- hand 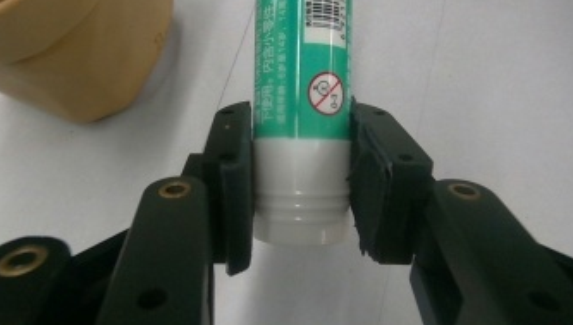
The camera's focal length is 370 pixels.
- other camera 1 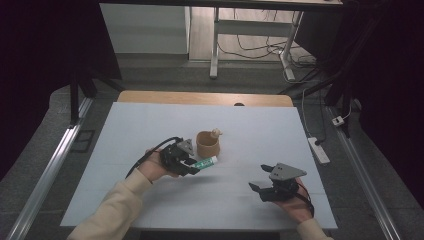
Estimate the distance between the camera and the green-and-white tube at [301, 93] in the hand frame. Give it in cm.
8.0
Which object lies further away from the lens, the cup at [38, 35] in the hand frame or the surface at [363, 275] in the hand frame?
surface at [363, 275] in the hand frame
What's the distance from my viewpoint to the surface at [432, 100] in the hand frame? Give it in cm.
17.9
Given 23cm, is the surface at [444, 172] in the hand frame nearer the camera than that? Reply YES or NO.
YES
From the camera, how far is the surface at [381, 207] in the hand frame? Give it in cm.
7.2
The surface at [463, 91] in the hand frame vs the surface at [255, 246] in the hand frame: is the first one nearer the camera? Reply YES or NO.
NO
